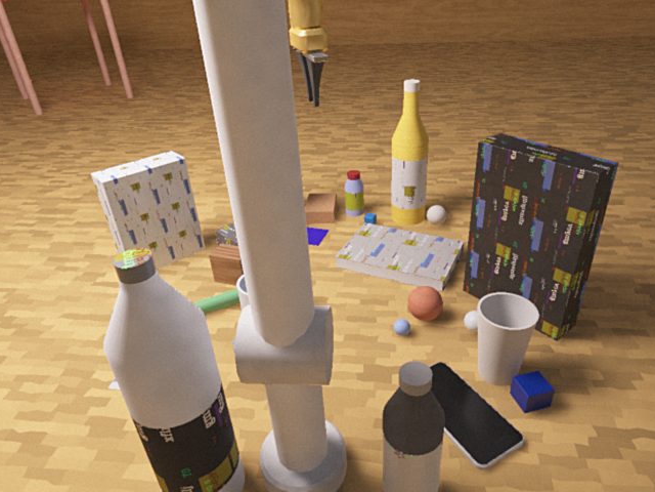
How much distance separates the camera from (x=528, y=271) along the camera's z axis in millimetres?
706

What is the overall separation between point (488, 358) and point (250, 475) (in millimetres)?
335

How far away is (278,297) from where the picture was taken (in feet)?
1.310

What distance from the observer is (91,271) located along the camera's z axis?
971 millimetres

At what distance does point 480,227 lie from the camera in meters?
0.750

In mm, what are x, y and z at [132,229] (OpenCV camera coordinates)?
(-360, -31, 896)

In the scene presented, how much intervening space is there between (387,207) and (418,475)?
2.447ft

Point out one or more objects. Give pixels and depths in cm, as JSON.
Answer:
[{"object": "box", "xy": [536, 226], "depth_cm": 66.7}, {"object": "block", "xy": [226, 264], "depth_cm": 87.5}, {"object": "cup", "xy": [504, 341], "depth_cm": 59.6}, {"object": "bottle", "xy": [409, 161], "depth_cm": 97.4}]

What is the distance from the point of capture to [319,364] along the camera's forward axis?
0.424 meters

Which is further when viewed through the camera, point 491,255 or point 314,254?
point 314,254

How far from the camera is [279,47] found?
0.311m

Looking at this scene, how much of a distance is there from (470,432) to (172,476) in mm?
344

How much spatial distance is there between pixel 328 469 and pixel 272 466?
0.062 m

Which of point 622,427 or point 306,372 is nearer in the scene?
point 306,372

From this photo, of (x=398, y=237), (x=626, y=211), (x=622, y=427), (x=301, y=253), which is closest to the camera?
(x=301, y=253)

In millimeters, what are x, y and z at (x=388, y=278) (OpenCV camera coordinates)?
(114, 60, 880)

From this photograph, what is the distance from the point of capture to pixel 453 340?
2.392 ft

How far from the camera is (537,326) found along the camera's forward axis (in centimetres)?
73.0
